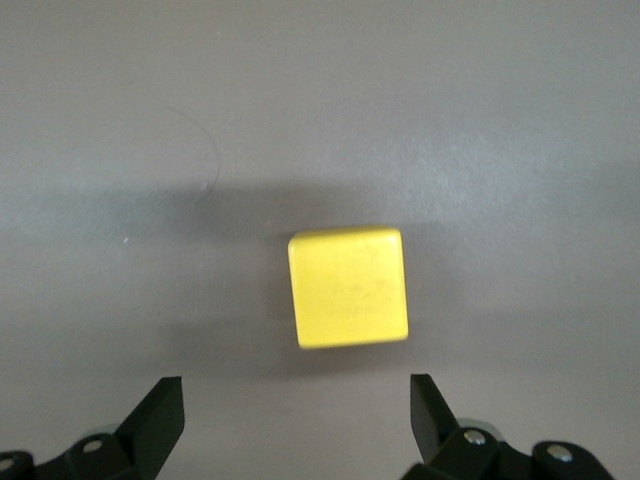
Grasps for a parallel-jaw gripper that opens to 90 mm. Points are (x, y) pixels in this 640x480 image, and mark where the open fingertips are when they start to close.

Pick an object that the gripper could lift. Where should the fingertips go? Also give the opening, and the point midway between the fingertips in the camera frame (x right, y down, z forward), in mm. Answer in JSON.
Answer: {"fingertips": [[278, 287], [419, 268]], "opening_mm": 71, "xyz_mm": [13, 18, 193]}

